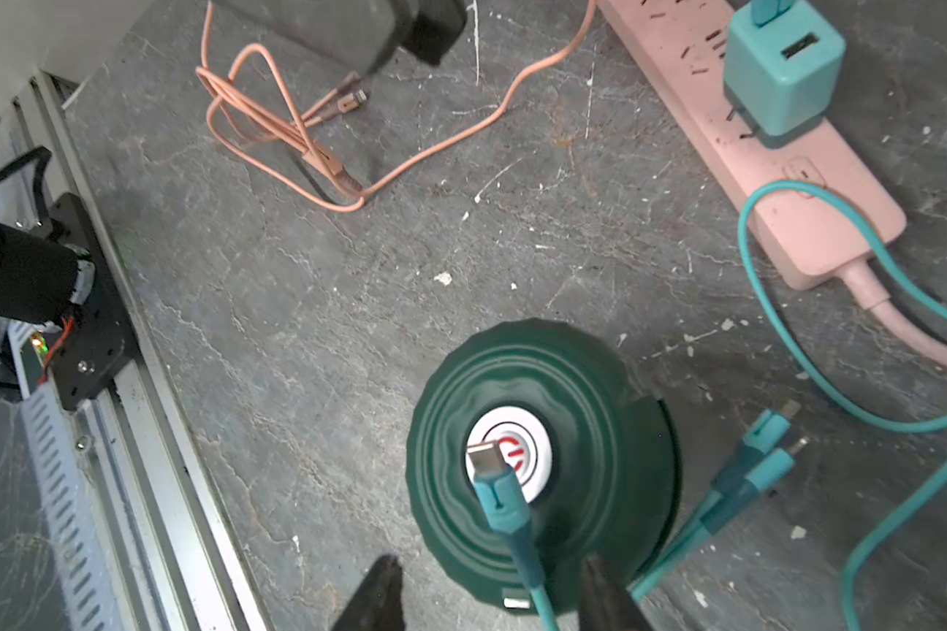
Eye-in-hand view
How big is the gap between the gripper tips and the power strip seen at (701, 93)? 22.7 centimeters.
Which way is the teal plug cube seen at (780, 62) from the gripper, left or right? Right.
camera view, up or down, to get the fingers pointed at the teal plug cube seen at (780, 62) Up.
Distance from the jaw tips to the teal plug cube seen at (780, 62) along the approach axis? 14.1 centimeters.
